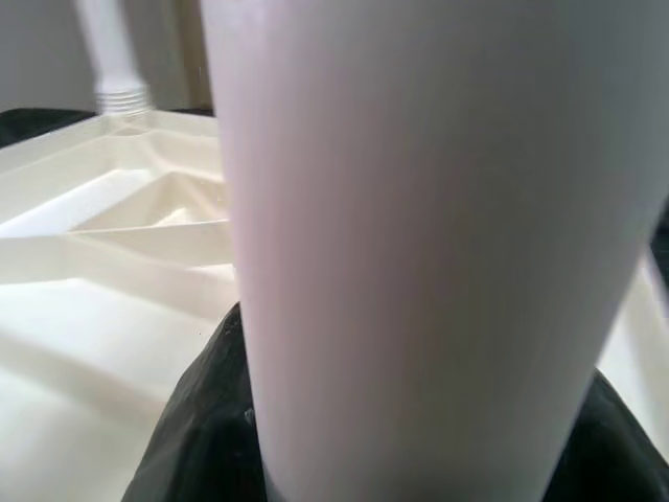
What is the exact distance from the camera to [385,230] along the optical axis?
47 mm

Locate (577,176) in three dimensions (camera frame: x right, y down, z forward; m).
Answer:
(0.026, -0.007, 0.044)

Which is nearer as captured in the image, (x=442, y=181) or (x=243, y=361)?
(x=442, y=181)

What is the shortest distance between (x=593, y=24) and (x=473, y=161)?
1.6cm

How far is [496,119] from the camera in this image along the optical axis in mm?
42

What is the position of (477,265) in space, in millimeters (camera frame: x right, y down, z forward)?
(16, 2, 47)

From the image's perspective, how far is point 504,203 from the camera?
0.147 ft

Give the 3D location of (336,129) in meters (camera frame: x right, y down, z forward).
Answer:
(0.000, -0.012, 0.045)

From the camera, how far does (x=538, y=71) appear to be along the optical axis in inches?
1.59

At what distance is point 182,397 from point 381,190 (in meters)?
0.043

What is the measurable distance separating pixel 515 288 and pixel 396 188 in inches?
0.73

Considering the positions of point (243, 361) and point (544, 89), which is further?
point (243, 361)

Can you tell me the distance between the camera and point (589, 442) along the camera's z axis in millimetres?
62

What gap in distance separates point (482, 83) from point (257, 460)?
0.058m

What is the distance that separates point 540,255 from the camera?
0.156 feet

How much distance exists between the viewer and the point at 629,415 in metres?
0.062

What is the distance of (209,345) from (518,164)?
5.4cm

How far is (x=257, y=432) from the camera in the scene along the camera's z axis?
0.202 feet

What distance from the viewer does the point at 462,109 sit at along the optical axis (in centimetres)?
4.2
